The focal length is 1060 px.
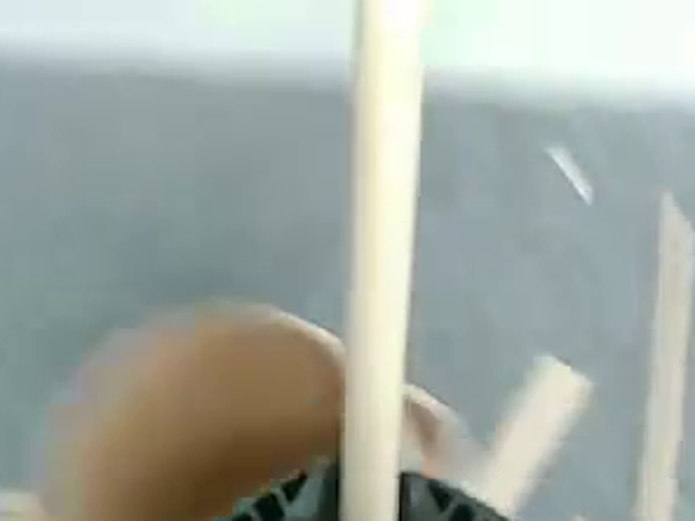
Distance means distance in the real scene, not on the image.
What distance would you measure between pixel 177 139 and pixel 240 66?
4.8cm

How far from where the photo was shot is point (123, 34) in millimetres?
552

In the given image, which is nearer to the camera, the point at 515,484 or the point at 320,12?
the point at 515,484

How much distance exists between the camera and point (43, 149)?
1.728ft

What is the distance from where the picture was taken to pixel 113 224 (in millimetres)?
490

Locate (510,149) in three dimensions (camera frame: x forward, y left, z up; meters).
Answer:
(0.452, -0.070, 0.048)

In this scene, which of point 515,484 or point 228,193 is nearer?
point 515,484

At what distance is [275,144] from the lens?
0.490 meters

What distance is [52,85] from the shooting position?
0.549 m

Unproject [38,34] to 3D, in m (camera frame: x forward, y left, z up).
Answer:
(0.570, 0.158, 0.117)

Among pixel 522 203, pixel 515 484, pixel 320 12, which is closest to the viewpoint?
pixel 515 484

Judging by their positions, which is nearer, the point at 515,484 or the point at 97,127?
the point at 515,484

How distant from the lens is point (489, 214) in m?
0.438

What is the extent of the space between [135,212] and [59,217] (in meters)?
0.037

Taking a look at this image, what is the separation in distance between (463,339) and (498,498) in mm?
67

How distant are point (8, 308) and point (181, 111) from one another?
0.397 ft

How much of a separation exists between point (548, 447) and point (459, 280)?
0.268 ft

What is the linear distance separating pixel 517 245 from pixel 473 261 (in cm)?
1.9

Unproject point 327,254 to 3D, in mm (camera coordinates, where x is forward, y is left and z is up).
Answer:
(450, 8, 2)

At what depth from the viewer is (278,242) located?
460mm

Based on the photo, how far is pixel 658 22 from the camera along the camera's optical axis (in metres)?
0.446

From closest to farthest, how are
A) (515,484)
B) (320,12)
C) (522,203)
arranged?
(515,484) → (522,203) → (320,12)

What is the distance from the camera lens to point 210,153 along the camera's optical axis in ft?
1.633
